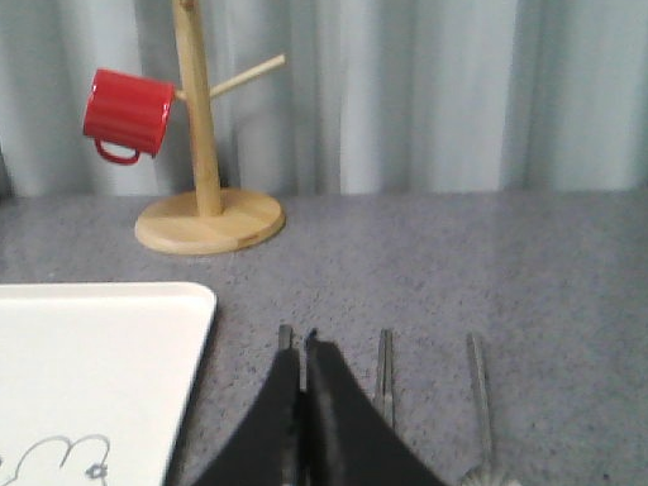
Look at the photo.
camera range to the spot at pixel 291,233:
61.0 centimetres
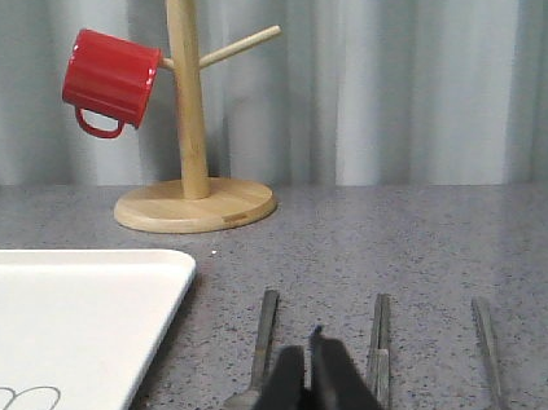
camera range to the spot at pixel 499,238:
51.0 centimetres
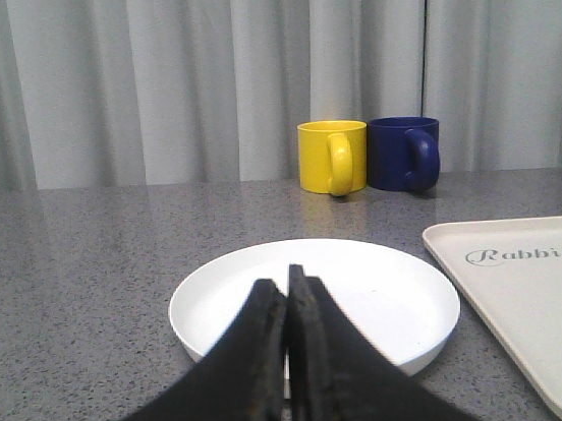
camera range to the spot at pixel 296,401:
10.6 centimetres
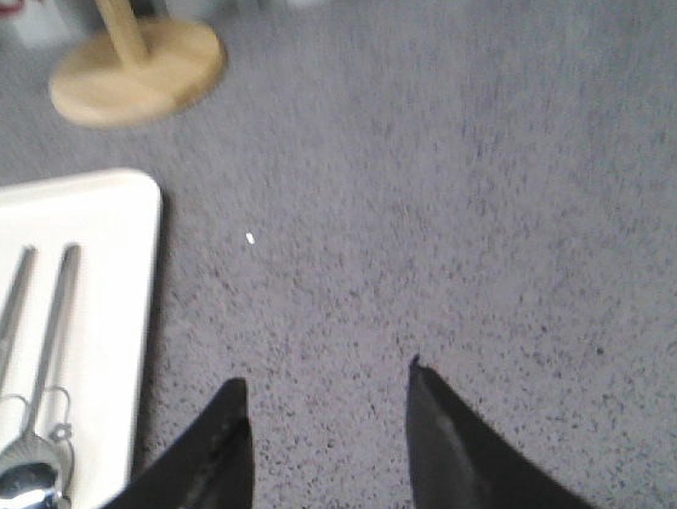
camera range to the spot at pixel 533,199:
37.1 centimetres
